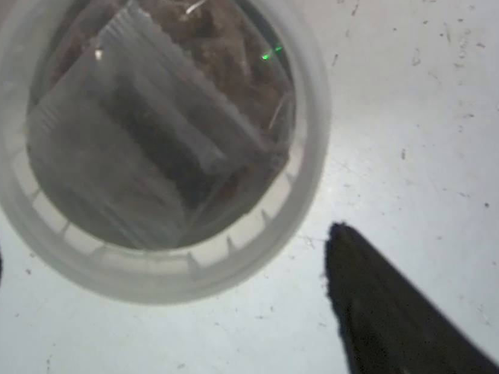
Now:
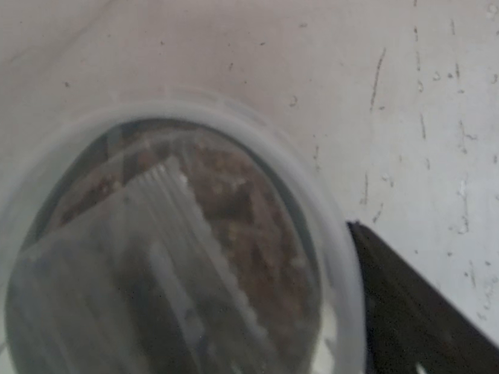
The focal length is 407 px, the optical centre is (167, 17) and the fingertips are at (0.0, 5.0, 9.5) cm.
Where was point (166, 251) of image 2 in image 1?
[148, 80]
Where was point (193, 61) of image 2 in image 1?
out of view
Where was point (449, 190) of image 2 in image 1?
out of view
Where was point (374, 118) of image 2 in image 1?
out of view
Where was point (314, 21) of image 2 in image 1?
out of view
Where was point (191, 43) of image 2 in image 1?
out of view
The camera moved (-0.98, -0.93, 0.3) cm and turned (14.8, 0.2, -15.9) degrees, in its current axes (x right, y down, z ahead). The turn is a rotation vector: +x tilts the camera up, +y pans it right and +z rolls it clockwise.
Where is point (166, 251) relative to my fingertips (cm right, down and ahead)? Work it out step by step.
In image 1: (148, 80)
Lens distortion: small, but non-square pixels can throw off triangulation
Estimated depth ~ 7.3 cm
Right of the camera ~ 0.0 cm
Down from the camera ~ 4.0 cm
Offset = (right, down, depth) - fingertips = (0.0, 4.0, 7.3) - (0.0, 5.0, 9.5) = (0.0, -1.0, -2.2) cm
Is that point where the fingertips would close? no
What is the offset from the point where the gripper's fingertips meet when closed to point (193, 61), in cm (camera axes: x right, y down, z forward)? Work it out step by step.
In image 1: out of view, so can't triangulate
Estimated depth ~ 13.9 cm
Right of the camera = (x - centre x) * depth / focal length = (193 - 167) * 13.9 / 407 = 0.9 cm
Down from the camera = (y - centre y) * depth / focal length = (61 - 17) * 13.9 / 407 = 1.5 cm
Offset = (right, down, depth) - fingertips = (0.9, 1.5, 13.9) - (0.0, 5.0, 9.5) = (0.9, -3.5, 4.4) cm
Is that point where the fingertips would close? no
